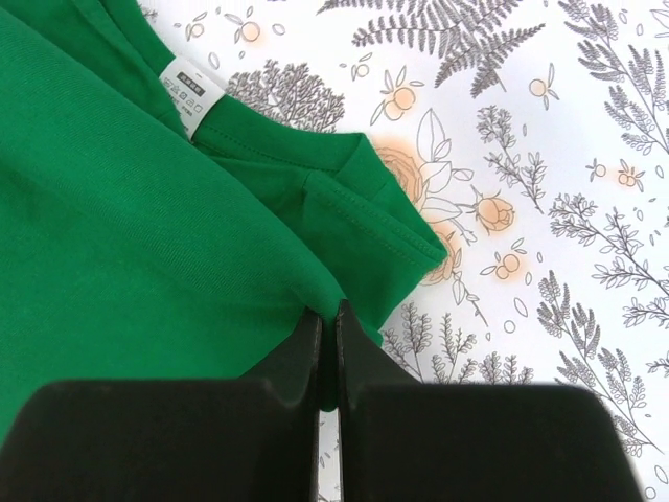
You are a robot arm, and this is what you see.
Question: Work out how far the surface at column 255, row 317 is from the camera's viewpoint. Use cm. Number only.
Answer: 16.9

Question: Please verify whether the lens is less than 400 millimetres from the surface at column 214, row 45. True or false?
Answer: True.

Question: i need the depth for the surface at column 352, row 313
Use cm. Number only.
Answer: 12.9

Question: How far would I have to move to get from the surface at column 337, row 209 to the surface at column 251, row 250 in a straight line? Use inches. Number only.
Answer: 2.3

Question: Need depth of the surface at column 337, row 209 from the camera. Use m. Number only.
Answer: 0.184

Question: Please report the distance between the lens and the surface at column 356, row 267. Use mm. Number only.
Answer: 189

